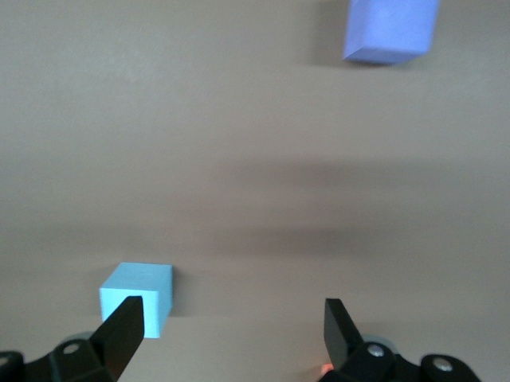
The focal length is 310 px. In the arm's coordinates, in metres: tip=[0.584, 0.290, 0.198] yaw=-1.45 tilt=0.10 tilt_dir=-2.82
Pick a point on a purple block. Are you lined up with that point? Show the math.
Purple block: pixel (390, 29)
Going straight down, the gripper lands at: (242, 205)
Error right in the picture ≈ 0.134 m
Error up in the picture ≈ 0.175 m
Picture right, in the arm's axes = (cos(yaw), sin(yaw)) = (cos(-1.45), sin(-1.45)) = (0.121, -0.993)
Picture up, in the arm's axes = (-sin(yaw), cos(yaw)) = (0.993, 0.121)
Move = error right × picture right + error up × picture up = 0.134 × (0.121, -0.993) + 0.175 × (0.993, 0.121) = (0.190, -0.112) m
New position = tip + move = (0.584, 0.290) + (0.190, -0.112) = (0.774, 0.178) m
Length of the move = √(0.190² + (-0.112)²) = 0.221 m
Lined up (within 0.02 m)? 0.221 ≥ 0.02, so no
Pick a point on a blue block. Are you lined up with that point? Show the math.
Blue block: pixel (142, 278)
Going straight down, the gripper lands at: (242, 205)
Error right in the picture ≈ -0.114 m
Error up in the picture ≈ -0.075 m
Picture right, in the arm's axes = (cos(yaw), sin(yaw)) = (cos(-1.45), sin(-1.45)) = (0.121, -0.993)
Picture up, in the arm's axes = (-sin(yaw), cos(yaw)) = (0.993, 0.121)
Move = error right × picture right + error up × picture up = -0.114 × (0.121, -0.993) + (-0.075) × (0.993, 0.121) = (-0.088, 0.104) m
New position = tip + move = (0.584, 0.290) + (-0.088, 0.104) = (0.496, 0.394) m
Length of the move = √((-0.088)² + 0.104²) = 0.136 m
Lined up (within 0.02 m)? 0.136 ≥ 0.02, so no
